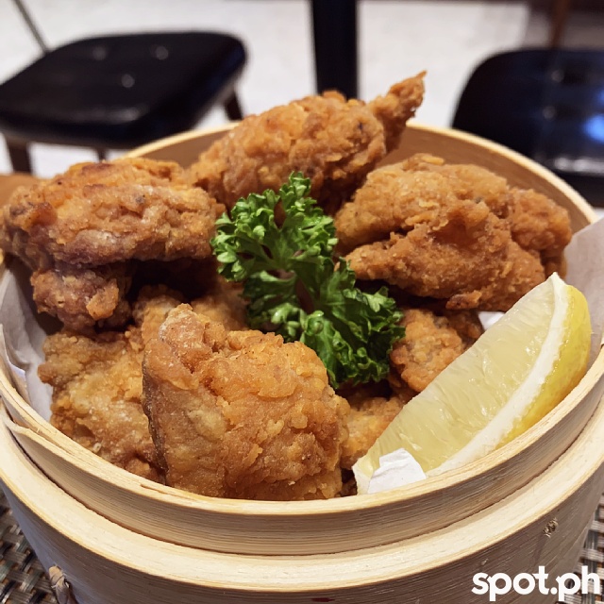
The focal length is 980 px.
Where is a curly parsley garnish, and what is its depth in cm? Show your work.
Pixel: (306, 283)
Endpoints: (238, 202), (383, 376)
Apparent size = sqrt((383 - 238)^2 + (376 - 202)^2) = 226 px
Actual size: about 6.3 cm
Depth = focal length * actual size / apparent size = 980 * 6.3 / 226 = 27.3 cm
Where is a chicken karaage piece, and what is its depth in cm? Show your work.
Pixel: (308, 145)
Endpoints: (192, 179), (419, 104)
Apparent size = sqrt((419 - 192)^2 + (179 - 104)^2) = 239 px
Actual size: about 6.9 cm
Depth = focal length * actual size / apparent size = 980 * 6.9 / 239 = 28.3 cm
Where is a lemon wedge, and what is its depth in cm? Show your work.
Pixel: (493, 385)
Endpoints: (360, 493), (587, 308)
Apparent size = sqrt((587 - 360)^2 + (493 - 308)^2) = 293 px
Actual size: about 7.3 cm
Depth = focal length * actual size / apparent size = 980 * 7.3 / 293 = 24.4 cm
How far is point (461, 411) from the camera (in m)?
0.243
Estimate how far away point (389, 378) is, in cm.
27.4
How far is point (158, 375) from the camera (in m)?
0.227
